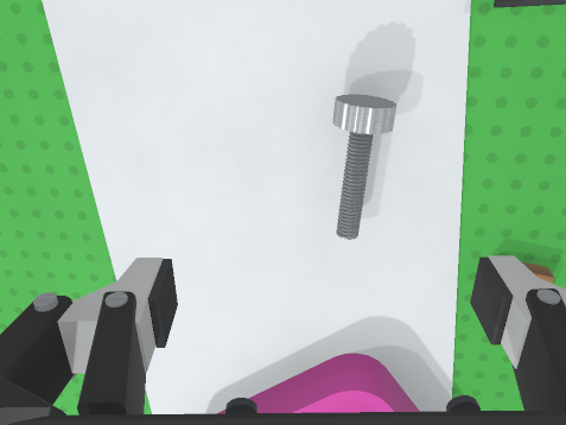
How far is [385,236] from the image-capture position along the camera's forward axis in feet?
0.897

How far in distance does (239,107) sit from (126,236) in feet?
0.347

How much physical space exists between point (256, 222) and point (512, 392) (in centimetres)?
19.4

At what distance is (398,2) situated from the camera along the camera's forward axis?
0.733 feet

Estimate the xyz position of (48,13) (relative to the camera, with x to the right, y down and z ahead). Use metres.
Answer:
(-0.116, -0.098, 0.245)

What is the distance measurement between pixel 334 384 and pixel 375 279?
66mm

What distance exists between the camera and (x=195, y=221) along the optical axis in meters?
0.284

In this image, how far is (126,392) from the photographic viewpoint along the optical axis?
86mm

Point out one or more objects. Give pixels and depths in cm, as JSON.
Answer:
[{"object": "bolt", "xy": [364, 122], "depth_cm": 22.0}]

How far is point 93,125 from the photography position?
267 millimetres

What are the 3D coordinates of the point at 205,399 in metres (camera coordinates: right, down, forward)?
(-0.052, 0.127, 0.341)

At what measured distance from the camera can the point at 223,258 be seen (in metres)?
0.292

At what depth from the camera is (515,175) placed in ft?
0.826

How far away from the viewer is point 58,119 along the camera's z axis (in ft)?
0.883
